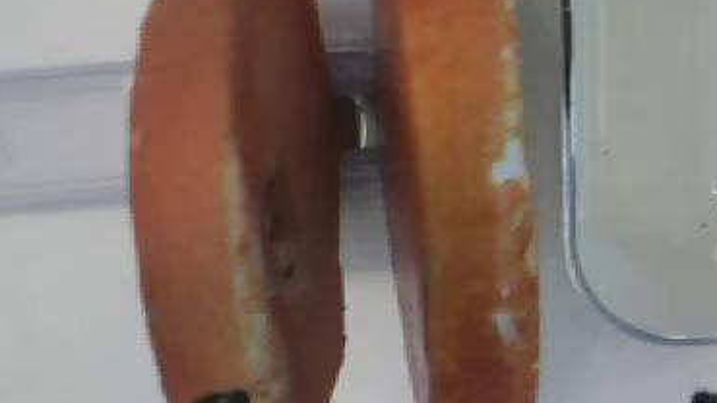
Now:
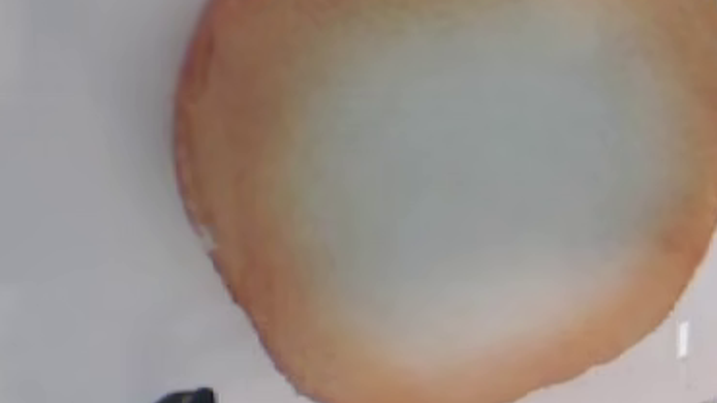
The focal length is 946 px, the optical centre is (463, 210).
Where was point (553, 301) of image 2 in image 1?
out of view
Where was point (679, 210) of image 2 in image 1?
out of view
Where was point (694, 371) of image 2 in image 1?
out of view
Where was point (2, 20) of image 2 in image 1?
out of view
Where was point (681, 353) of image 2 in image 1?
out of view
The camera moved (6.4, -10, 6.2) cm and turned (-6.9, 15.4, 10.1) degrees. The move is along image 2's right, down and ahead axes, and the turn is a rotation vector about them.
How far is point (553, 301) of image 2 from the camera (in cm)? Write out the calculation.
Match in image 1: out of view, so can't triangulate
Depth by eye ≈ 17.2 cm
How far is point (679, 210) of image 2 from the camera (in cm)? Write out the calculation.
Match in image 1: out of view, so can't triangulate
Depth by eye ≈ 17.0 cm
